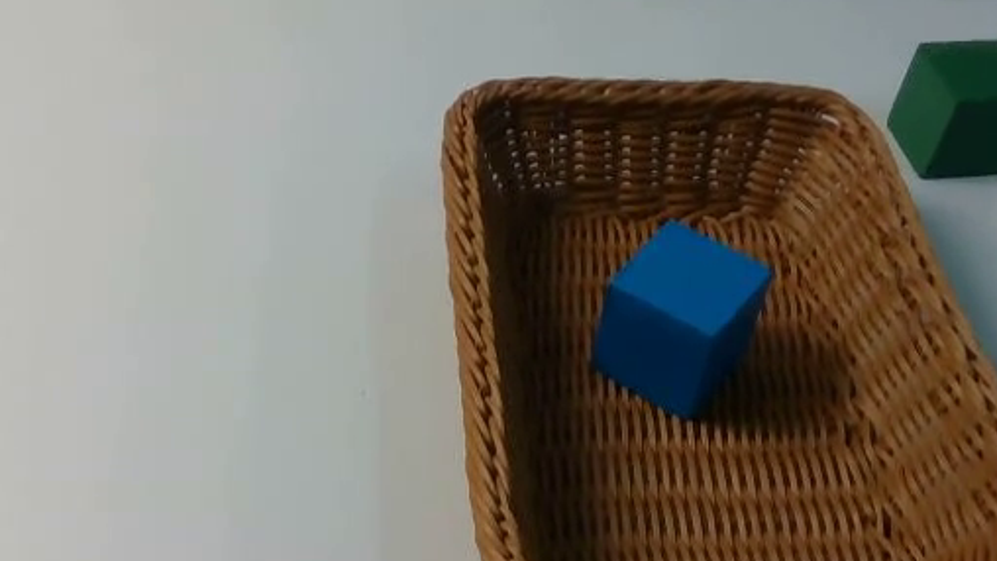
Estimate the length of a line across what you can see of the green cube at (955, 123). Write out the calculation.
Real size ≈ 7.7 cm
Edges: (929, 177), (996, 42)
Apparent size = √((996 - 929)² + (177 - 42)²) = 151 px
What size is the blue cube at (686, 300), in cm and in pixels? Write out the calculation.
Real size ≈ 6.9 cm
Edges: (640, 392), (716, 241)
Apparent size = √((716 - 640)² + (392 - 241)²) = 169 px
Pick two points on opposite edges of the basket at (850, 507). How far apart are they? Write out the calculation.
Real size ≈ 19.8 cm
Edges: (461, 384), (978, 349)
Apparent size = √((978 - 461)² + (384 - 349)²) = 518 px
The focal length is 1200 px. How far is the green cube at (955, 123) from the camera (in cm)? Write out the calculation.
Depth = focal length · real size / apparent size = 1200 · 7.7 / 151 = 61.2 cm
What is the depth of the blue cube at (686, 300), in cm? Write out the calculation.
Depth = focal length · real size / apparent size = 1200 · 6.9 / 169 = 49.0 cm
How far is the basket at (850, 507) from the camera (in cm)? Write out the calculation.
Depth = focal length · real size / apparent size = 1200 · 19.8 / 518 = 45.9 cm
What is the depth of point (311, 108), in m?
0.654
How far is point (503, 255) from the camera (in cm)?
56.5
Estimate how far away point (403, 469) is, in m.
0.500
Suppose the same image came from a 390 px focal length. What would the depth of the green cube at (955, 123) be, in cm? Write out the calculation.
Depth = focal length · real size / apparent size = 390 · 7.7 / 151 = 19.9 cm
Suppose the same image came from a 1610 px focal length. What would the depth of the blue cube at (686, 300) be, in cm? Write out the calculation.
Depth = focal length · real size / apparent size = 1610 · 6.9 / 169 = 65.7 cm
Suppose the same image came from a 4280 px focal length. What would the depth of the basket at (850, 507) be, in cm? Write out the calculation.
Depth = focal length · real size / apparent size = 4280 · 19.8 / 518 = 163.6 cm
